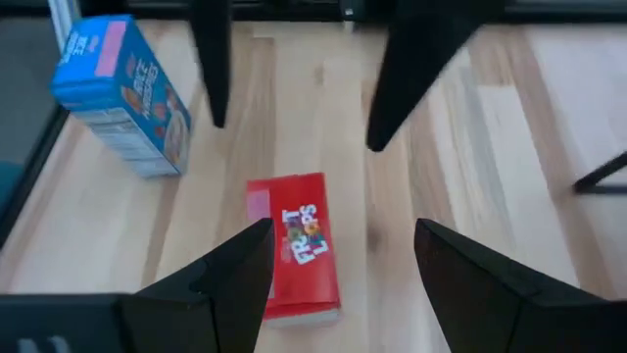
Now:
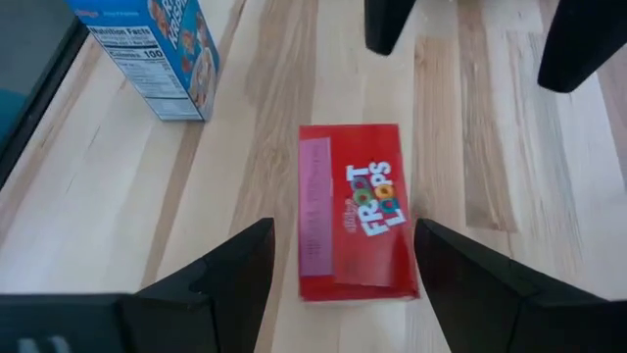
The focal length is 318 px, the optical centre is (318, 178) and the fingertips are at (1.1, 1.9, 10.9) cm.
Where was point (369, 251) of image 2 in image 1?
[300, 276]
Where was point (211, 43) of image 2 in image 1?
[181, 106]
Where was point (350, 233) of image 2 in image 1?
[286, 263]
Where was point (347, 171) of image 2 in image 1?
[282, 214]
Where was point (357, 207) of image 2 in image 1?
[290, 242]
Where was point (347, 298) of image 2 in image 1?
[287, 315]
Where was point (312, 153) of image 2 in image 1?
[255, 202]
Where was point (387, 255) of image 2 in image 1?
[315, 278]
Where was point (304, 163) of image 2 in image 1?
[250, 209]
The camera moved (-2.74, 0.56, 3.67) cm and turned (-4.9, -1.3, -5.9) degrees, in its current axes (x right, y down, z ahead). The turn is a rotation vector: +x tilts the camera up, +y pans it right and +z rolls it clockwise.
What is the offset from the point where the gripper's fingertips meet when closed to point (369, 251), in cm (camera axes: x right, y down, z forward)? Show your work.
In image 1: (300, 276)
Lens distortion: small
With the camera's turn undone = (300, 276) rotated by (4.9, 1.3, 5.9) degrees = (299, 245)
Disparity in x = 299 - 369 = -70 px
Pixels from centre = 299 - 318 = -19 px
Depth = (focal length * move right - pixels from centre * move ahead) / disparity = (318 * (-2.74) - (-19) * 3.67) / (-70) = (-871.32 - (-69.73)) / (-70) = -801.59 / (-70) = 11.5 cm
Right of the camera = (x - centre x) * depth / focal length = (369 - 318) * 11.5 / 318 = 1.8 cm
Down from the camera = (y - centre y) * depth / focal length = (251 - 178) * 11.5 / 318 = 2.6 cm
From the fingertips = (right, down, depth) - fingertips = (1.8, 2.6, 11.5) - (1.1, 1.9, 10.9) = (0.7, 0.7, 0.6) cm
Is that point where the fingertips would close? yes
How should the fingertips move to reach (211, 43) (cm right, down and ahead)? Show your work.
In image 1: (181, 106)
Lens distortion: small
With the camera's turn undone = (181, 106) rotated by (4.9, 1.3, 5.9) degrees = (196, 64)
Disparity in y = 64 - 43 = 21 px
Pixels from centre = 64 - 178 = -114 px
Depth = (focal length * move down - pixels from centre * move ahead) / disparity = (318 * 0.56 - (-114) * 3.67) / 21 = (178.08 - (-418.38)) / 21 = 596.46 / 21 = 28.4 cm
Right of the camera ≈ -9.7 cm
Down from the camera ≈ -12.2 cm
From the fingertips = (right, down, depth) - fingertips = (-9.7, -12.2, 28.4) - (1.1, 1.9, 10.9) = (-10.8, -14.1, 17.5) cm
Is that point where the fingertips would close? no
